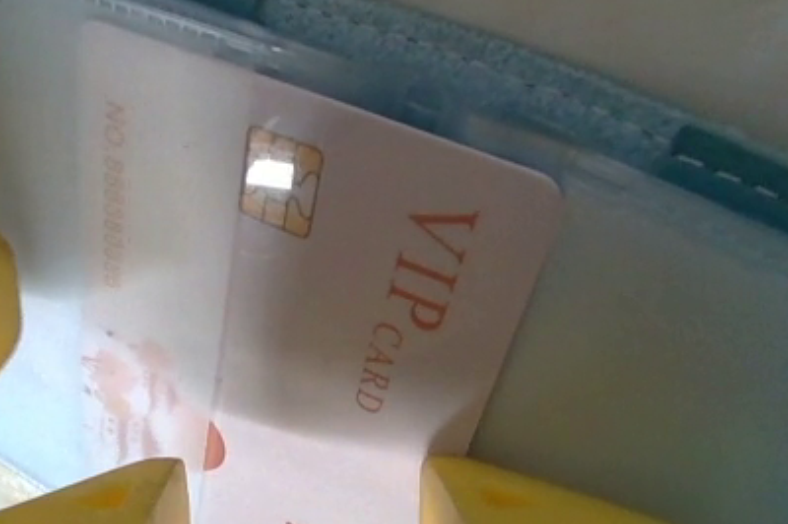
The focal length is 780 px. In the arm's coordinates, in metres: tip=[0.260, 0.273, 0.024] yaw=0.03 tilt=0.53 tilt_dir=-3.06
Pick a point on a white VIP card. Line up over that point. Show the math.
White VIP card: at (316, 266)
Going straight down, the gripper lands at: (338, 451)
Offset right in the image ≈ -0.004 m
Offset up in the image ≈ 0.027 m
Image right, in the arm's axes = (cos(yaw), sin(yaw)) = (cos(0.03), sin(0.03)) = (1.000, 0.030)
Image up, in the arm's axes = (-sin(yaw), cos(yaw)) = (-0.030, 1.000)
Move = offset right · image right + offset up · image up = -0.004 · (1.000, 0.030) + 0.027 · (-0.030, 1.000) = (-0.005, 0.027) m
Target = tip + move = (0.260, 0.273) + (-0.005, 0.027) = (0.255, 0.300) m
Distance to move = √((-0.005)² + 0.027²) = 0.027 m
Already lined up (within 0.02 m)? 0.027 ≥ 0.02, so no
